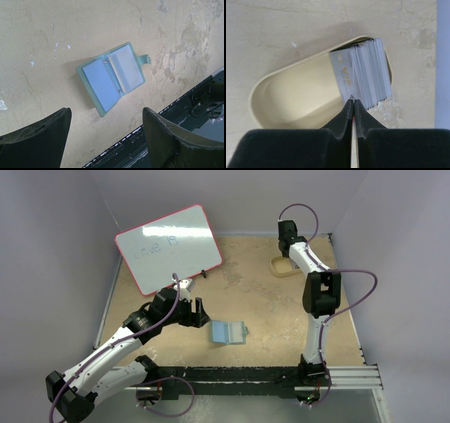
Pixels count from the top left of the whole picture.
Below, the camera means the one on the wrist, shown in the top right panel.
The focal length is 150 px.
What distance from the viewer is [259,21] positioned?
0.201 meters

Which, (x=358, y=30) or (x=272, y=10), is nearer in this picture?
(x=272, y=10)

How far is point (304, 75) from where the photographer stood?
0.228 metres

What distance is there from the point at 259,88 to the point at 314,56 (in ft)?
0.276

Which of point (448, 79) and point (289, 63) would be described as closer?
point (289, 63)

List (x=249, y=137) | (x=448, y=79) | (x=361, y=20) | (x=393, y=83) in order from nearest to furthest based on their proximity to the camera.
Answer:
(x=249, y=137) → (x=361, y=20) → (x=393, y=83) → (x=448, y=79)

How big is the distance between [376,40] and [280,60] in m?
0.131

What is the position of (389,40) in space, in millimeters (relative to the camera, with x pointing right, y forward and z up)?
(94, 266, 78)

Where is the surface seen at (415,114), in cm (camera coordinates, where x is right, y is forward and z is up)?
(17.2, 31.7, -6.8)

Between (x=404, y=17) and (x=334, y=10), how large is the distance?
0.447ft

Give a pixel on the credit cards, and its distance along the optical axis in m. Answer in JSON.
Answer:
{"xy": [372, 73], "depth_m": 0.197}

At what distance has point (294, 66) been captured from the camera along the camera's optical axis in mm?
221

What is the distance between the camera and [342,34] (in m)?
0.237

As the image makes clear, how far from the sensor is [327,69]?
0.238 m

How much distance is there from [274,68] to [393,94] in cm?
21.1

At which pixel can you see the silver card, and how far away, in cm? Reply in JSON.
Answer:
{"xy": [341, 70], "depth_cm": 21.2}

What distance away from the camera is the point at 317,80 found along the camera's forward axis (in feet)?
0.772

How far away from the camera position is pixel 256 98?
21.2 cm

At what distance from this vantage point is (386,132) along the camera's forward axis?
0.033m
